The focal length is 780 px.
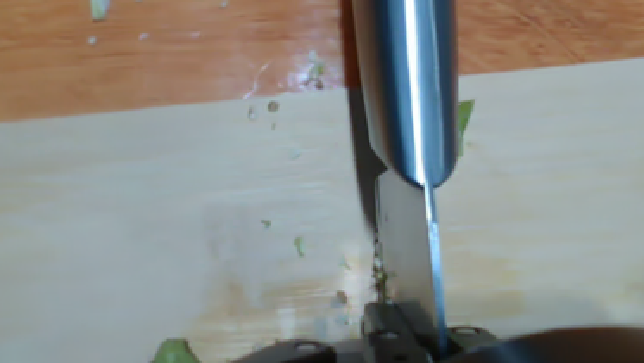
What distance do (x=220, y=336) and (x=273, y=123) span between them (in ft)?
0.241

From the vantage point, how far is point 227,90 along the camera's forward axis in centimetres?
28.6

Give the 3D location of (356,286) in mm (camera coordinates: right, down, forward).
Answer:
(11, 34, 261)

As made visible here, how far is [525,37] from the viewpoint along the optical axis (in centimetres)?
28.8

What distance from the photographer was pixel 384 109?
0.565ft

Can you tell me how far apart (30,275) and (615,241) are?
194 millimetres

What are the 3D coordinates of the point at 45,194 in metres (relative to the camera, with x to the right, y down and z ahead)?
(-0.095, 0.005, 0.264)

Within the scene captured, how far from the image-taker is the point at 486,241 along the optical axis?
0.863ft

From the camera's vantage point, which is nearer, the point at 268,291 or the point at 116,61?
the point at 268,291

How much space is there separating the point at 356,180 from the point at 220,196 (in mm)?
47

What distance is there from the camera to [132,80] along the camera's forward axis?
11.27 inches

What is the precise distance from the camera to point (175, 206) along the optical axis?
0.866 feet

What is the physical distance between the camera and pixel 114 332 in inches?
10.21

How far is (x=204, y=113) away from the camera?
267 mm

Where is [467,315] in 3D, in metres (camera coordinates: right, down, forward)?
(0.047, 0.043, 0.261)

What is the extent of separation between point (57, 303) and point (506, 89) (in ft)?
0.551

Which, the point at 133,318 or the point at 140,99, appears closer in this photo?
the point at 133,318

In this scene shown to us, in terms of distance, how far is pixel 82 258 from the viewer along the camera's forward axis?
10.31 inches

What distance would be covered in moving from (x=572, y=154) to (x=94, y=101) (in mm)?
170

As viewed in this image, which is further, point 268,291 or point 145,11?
point 145,11

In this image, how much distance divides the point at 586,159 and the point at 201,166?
12.8 cm
